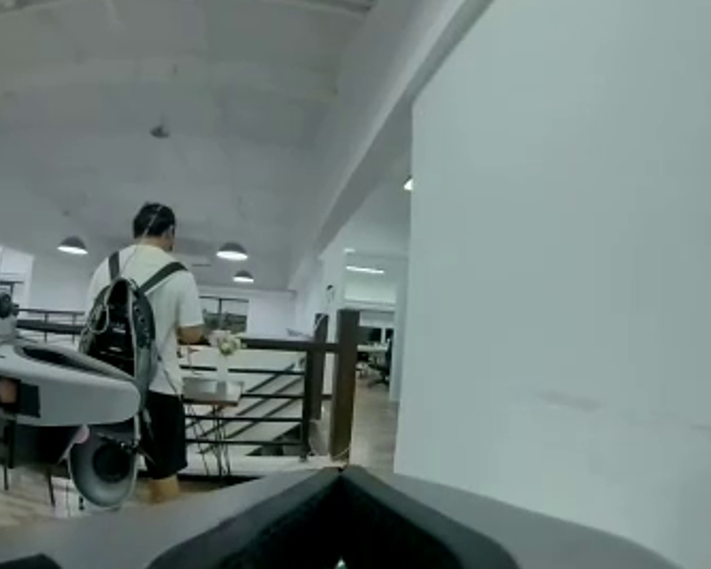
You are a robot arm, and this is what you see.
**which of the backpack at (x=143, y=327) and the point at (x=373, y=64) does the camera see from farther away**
The point at (x=373, y=64).

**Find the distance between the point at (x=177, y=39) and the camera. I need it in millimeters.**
2443 millimeters.

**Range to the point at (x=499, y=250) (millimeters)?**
739 millimeters.

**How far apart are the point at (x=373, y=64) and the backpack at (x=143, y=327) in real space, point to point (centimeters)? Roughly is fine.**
205 centimeters.

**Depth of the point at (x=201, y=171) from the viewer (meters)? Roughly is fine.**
4.78 meters.

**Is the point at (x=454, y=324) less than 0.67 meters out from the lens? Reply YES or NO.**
NO.

